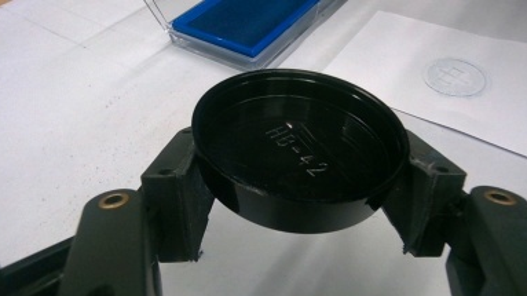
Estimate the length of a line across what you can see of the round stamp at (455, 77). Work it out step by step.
True size ≈ 3.8 cm
Edge pixels: (424, 77), (485, 77)
Size in the image = 485 − 424 = 61 px
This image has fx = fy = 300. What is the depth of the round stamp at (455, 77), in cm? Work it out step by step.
Distance from the camera = focal length × true size ÷ size in the image = 300 × 3.8 ÷ 61 = 18.7 cm
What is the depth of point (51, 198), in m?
0.160
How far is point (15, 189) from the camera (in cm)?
16.6
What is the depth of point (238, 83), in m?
0.107
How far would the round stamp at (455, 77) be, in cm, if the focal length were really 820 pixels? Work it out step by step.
Distance from the camera = focal length × true size ÷ size in the image = 820 × 3.8 ÷ 61 = 51.1 cm
